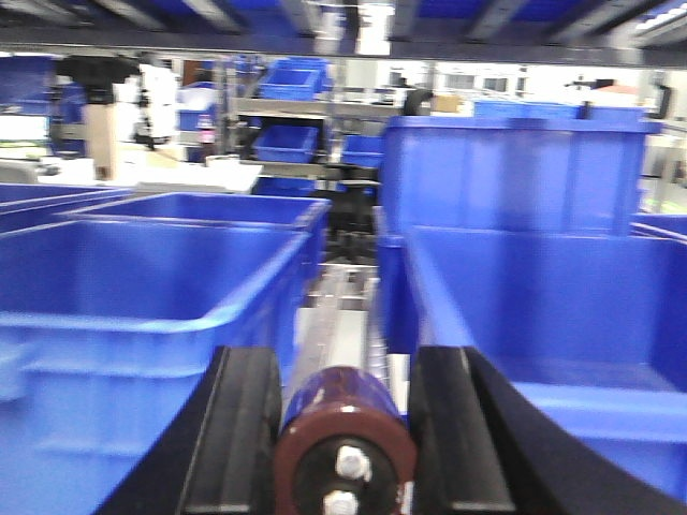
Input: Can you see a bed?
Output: No
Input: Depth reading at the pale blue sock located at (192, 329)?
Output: Can't see any pale blue sock
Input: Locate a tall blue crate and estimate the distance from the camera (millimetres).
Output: (505, 172), 702 millimeters
